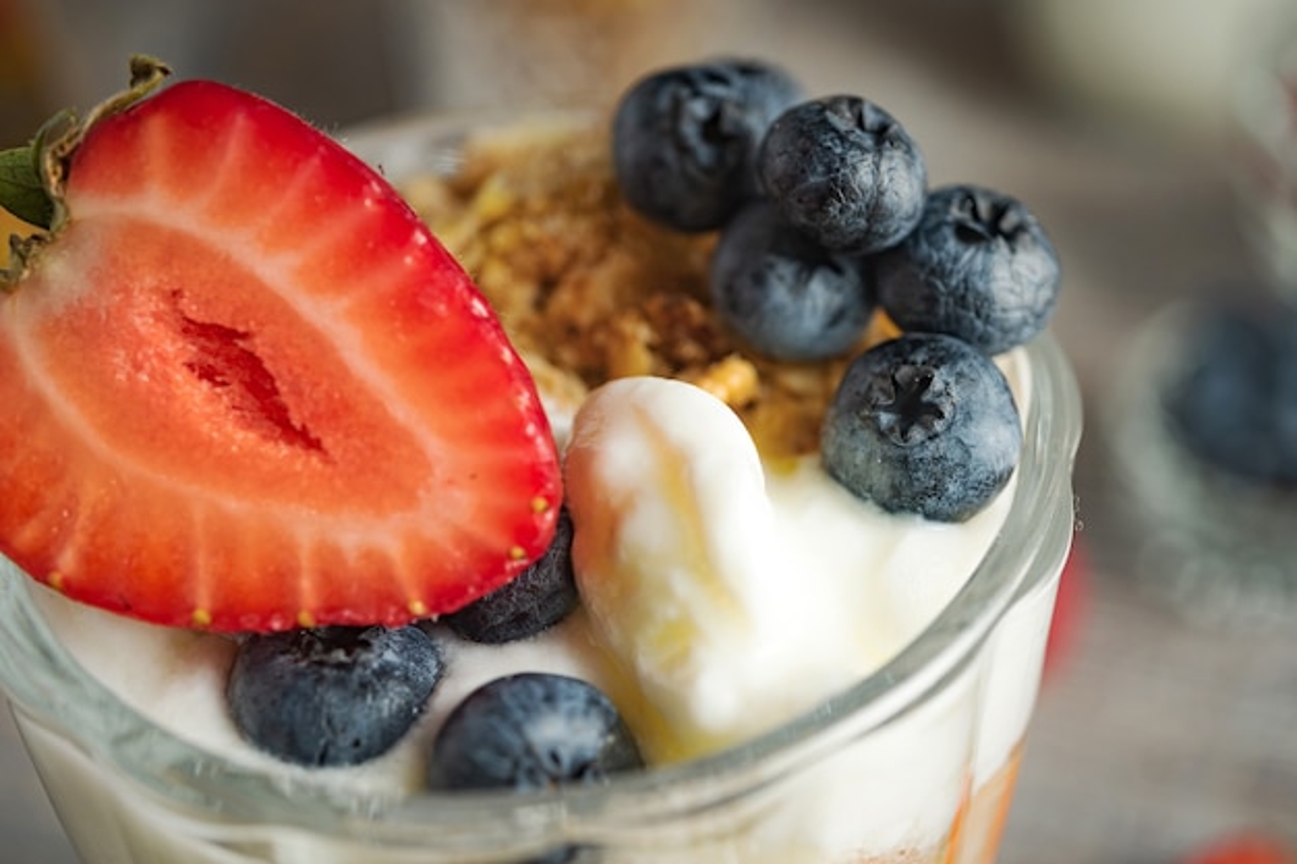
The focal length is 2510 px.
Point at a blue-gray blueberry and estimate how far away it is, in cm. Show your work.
Location: (332, 690)
Endpoints: (231, 705), (440, 676)
Apparent size = sqrt((440 - 231)**2 + (705 - 676)**2) = 211 px
Real size ~ 1.5 cm
Distance from the camera = focal length * real size / apparent size = 2510 * 1.5 / 211 = 17.8 cm
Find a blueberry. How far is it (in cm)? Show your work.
Location: (531, 736)
Endpoints: (434, 744), (626, 728)
Apparent size = sqrt((626 - 434)**2 + (744 - 728)**2) = 193 px
Real size ~ 1.3 cm
Distance from the camera = focal length * real size / apparent size = 2510 * 1.3 / 193 = 16.9 cm
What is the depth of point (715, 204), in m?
0.22
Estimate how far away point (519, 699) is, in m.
0.17
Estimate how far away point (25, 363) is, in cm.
18.2
